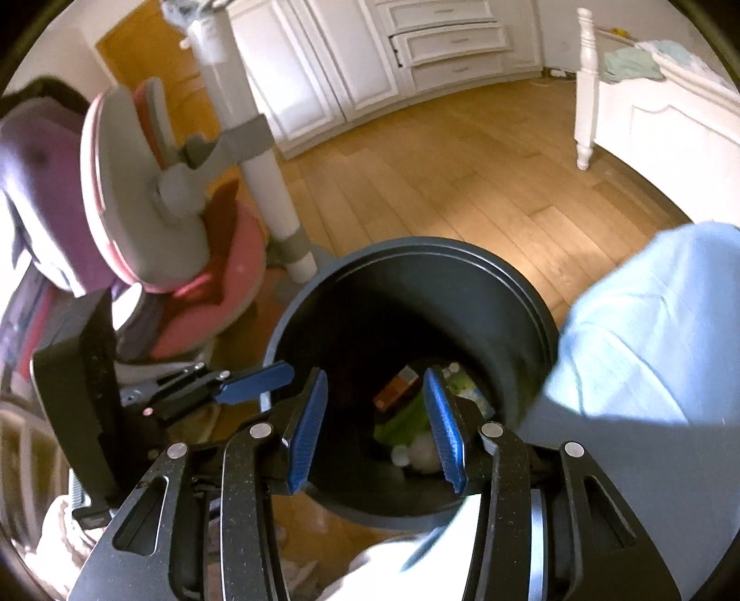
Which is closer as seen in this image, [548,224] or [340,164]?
[548,224]

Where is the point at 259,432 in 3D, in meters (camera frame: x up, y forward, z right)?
(-0.036, 0.073, -0.032)

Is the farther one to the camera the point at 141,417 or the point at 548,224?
the point at 548,224

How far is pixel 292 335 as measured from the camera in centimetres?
29.2

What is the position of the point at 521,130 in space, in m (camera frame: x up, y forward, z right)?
(0.879, 1.067, 0.747)

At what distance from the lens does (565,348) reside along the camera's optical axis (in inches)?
4.11

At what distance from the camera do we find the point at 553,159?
2.982 feet

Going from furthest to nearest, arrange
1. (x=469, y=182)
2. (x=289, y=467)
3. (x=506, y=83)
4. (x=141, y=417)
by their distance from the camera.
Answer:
(x=506, y=83) → (x=469, y=182) → (x=141, y=417) → (x=289, y=467)

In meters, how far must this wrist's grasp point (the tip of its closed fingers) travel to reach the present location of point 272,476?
0.073

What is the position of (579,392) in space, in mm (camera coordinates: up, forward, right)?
(-33, 86, 81)

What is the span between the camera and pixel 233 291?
1.567ft

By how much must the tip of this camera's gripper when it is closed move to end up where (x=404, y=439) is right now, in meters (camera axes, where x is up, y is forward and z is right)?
(-0.167, 0.277, 0.052)

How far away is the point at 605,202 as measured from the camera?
72.9 centimetres

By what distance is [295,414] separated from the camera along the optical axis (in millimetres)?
85

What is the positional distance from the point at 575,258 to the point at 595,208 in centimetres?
28.3

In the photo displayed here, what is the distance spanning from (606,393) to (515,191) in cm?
101.1

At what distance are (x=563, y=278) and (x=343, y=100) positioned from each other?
4.898 feet

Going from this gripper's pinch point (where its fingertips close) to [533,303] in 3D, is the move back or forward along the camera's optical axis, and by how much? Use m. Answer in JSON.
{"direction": "forward", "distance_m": 0.088}

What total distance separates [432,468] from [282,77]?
69.55 inches

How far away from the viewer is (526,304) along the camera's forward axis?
8.90 inches

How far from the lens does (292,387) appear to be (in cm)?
27.9

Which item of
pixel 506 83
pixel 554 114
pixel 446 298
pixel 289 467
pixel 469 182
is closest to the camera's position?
pixel 289 467

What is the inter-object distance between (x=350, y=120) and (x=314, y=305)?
1626mm

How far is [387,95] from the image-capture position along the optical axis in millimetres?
1389

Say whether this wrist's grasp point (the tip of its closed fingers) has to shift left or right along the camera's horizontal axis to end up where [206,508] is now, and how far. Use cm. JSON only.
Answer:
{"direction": "left", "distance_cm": 4.9}

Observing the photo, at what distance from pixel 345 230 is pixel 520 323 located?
0.849 meters

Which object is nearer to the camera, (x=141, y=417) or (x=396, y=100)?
(x=141, y=417)
